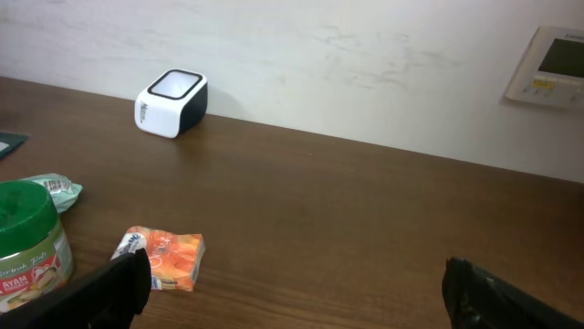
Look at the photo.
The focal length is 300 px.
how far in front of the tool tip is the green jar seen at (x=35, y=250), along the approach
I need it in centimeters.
It's 9.6 centimeters.
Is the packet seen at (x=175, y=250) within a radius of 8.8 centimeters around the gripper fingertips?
Nope.
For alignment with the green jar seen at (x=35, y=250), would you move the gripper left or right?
It's left for the green jar seen at (x=35, y=250).
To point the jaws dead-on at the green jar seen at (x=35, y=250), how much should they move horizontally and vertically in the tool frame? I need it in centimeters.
Shift 18.7 centimeters to the left and 7.6 centimeters down.
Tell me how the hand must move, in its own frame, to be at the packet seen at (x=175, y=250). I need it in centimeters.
The TCP reaches the packet seen at (x=175, y=250) after a tool-frame translation of 10.7 centimeters to the left, 11.8 centimeters down and 14.4 centimeters forward.
